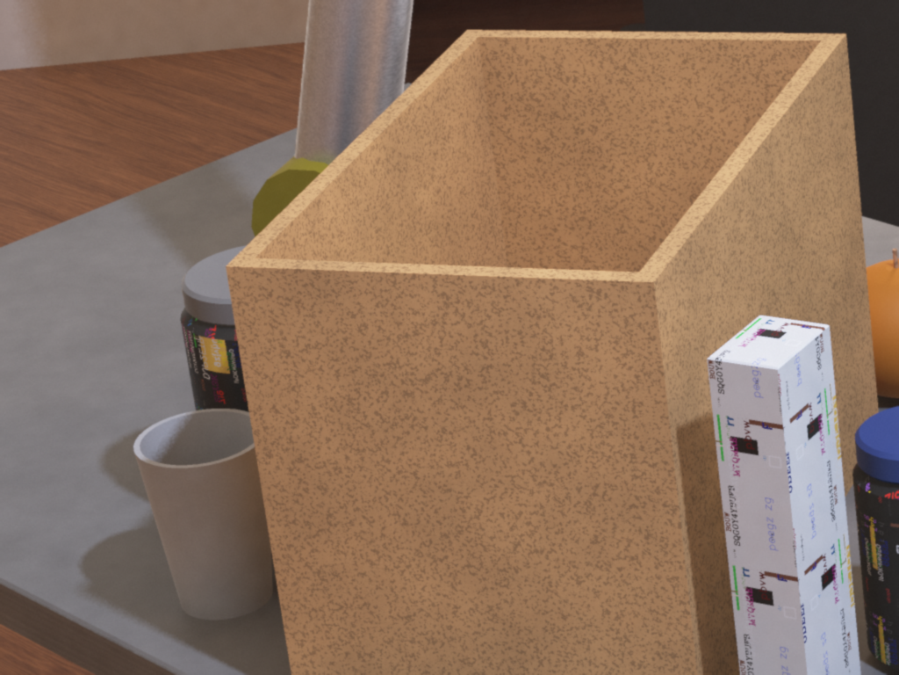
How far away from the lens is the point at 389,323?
5.287 feet

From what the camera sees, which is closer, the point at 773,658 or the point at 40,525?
the point at 773,658

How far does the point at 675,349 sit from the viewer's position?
1.58 metres

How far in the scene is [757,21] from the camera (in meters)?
2.52

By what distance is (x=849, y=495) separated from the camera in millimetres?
1838

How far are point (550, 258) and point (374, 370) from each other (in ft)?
0.99

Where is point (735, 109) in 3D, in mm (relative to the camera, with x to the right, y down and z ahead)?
(142, -113, 1833)

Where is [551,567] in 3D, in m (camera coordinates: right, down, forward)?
(0.045, 0.102, 1.635)

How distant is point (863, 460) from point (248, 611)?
337 millimetres

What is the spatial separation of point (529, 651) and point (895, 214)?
89.4 centimetres

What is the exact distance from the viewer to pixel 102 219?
231.3 centimetres

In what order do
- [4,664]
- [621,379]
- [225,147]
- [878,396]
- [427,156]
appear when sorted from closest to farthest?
1. [621,379]
2. [427,156]
3. [878,396]
4. [4,664]
5. [225,147]

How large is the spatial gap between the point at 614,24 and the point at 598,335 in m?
1.71

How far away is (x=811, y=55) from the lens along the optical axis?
70.18 inches

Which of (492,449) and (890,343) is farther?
(890,343)

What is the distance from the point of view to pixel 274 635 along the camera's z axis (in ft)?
5.84

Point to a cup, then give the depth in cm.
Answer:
[209,510], 176.9 cm

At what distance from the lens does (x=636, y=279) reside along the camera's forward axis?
1560 millimetres
